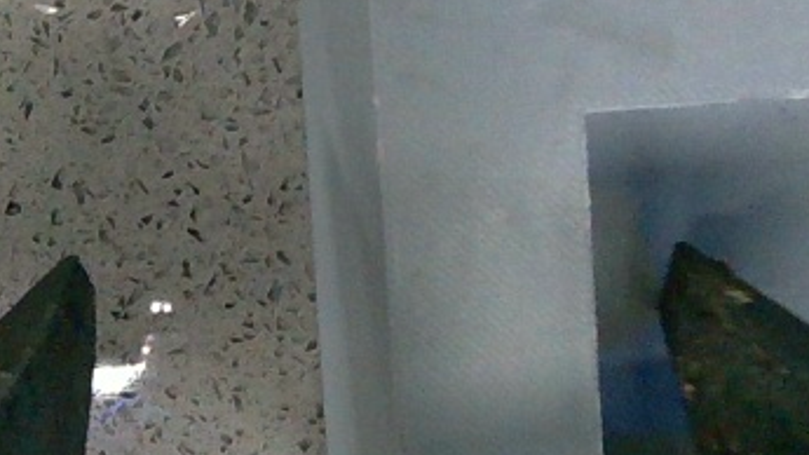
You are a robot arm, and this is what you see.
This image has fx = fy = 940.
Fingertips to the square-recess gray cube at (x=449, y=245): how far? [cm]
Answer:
1.7 cm.
